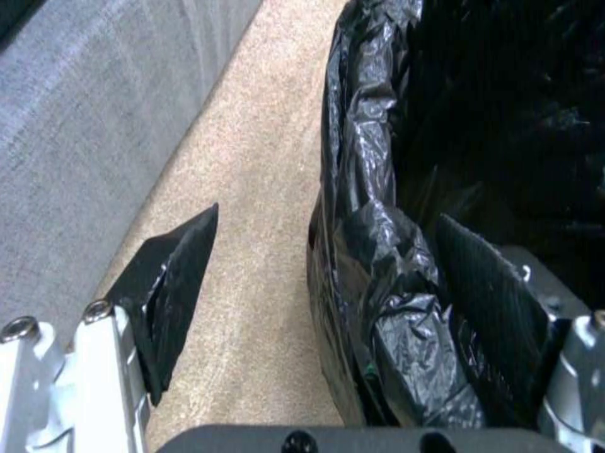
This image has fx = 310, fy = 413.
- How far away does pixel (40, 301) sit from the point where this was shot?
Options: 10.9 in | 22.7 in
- 10.9 in
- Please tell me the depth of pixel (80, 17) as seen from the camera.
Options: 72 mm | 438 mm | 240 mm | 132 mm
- 240 mm
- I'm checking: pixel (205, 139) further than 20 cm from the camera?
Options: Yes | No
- Yes
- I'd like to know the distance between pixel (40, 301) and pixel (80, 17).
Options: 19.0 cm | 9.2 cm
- 19.0 cm
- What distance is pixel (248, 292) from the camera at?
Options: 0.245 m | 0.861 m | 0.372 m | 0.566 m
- 0.372 m
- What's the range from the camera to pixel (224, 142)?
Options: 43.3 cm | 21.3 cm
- 43.3 cm
